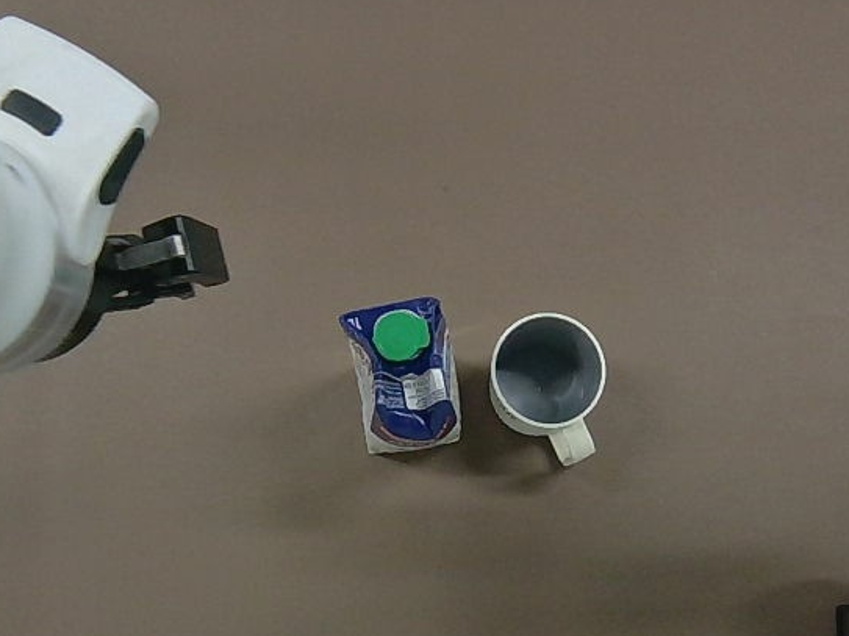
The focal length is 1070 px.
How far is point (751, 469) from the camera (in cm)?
85.0
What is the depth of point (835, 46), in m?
0.89
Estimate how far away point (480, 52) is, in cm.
88.7
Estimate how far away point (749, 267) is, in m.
0.87
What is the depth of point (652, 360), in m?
0.86
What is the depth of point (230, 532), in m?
0.85
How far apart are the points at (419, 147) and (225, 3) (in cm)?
20.3
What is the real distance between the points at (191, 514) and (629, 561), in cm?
34.8
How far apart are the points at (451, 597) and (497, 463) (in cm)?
11.2
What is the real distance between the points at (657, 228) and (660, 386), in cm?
13.1
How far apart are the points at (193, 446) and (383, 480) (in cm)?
15.4
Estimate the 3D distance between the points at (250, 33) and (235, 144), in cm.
9.5
